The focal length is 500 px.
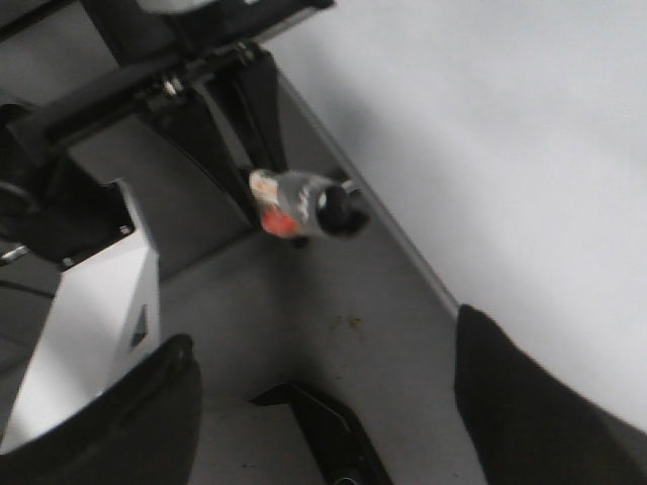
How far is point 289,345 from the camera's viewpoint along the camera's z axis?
4.215 ft

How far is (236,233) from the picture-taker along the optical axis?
1425mm

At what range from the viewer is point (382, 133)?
22.42 inches

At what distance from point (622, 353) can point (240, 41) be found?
339 millimetres

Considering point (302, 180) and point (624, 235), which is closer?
point (302, 180)

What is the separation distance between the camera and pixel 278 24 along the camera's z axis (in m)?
0.25

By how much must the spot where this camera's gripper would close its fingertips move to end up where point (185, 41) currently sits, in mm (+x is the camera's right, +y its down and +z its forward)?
(-56, -106, 81)

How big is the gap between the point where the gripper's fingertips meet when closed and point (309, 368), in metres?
1.17

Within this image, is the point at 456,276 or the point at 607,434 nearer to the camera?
the point at 607,434

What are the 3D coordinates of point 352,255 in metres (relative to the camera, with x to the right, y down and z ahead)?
(0.088, 0.067, 1.370)

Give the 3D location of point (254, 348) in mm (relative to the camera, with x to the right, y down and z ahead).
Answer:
(-172, 306, 1302)

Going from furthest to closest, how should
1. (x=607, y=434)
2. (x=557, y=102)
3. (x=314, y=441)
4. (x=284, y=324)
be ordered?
(x=284, y=324), (x=314, y=441), (x=557, y=102), (x=607, y=434)

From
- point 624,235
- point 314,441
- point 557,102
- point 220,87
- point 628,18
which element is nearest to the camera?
point 220,87

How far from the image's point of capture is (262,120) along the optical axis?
242mm

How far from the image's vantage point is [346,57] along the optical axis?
1.966ft

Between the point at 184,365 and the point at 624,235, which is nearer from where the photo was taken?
the point at 184,365

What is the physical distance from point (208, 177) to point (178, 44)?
2.48 inches

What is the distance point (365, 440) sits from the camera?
1091 millimetres

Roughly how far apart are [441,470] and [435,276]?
2.339 feet

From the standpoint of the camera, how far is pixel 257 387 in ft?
4.10

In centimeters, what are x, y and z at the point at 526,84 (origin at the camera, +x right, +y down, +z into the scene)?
(16.2, -11.5, 39.5)

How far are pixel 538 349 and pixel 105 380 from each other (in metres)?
0.44

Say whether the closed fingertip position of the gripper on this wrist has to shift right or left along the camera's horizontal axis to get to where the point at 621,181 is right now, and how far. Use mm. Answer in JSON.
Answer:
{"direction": "right", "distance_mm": 203}

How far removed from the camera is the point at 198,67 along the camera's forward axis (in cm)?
21.7

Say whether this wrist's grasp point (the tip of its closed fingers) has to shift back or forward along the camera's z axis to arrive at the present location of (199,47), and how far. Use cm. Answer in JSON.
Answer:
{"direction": "forward", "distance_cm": 8.7}

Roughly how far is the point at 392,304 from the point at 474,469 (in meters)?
0.41

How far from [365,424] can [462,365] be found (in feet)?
3.67
